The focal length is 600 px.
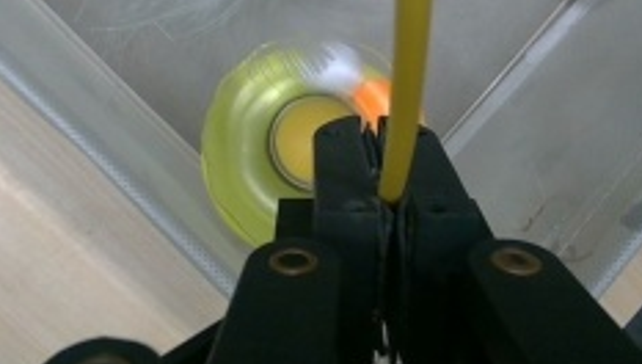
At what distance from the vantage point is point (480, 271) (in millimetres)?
73

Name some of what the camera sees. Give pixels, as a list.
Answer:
- round yellow disc [279,142]

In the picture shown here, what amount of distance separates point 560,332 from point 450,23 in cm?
31.2

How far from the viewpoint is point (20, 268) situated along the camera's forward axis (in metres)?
0.346

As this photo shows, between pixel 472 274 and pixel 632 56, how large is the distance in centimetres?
22.1

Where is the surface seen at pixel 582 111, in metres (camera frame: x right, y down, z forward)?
(0.111, -0.030, 0.253)

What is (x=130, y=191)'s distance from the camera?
5.99 inches

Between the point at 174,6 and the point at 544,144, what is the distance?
0.214m

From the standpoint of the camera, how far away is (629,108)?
0.721ft

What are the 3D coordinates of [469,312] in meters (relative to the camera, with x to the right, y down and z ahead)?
(0.018, 0.016, 0.074)

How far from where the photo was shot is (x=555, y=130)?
26.2 cm

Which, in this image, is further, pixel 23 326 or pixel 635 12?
pixel 23 326

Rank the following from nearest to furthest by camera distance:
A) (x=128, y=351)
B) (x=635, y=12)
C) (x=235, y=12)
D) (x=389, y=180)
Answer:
(x=128, y=351)
(x=389, y=180)
(x=635, y=12)
(x=235, y=12)

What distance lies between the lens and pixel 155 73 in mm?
338

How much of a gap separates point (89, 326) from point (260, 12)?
0.678ft

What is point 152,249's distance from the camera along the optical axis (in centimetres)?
35.1

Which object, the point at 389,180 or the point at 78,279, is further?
the point at 78,279

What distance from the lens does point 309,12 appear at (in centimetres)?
34.2
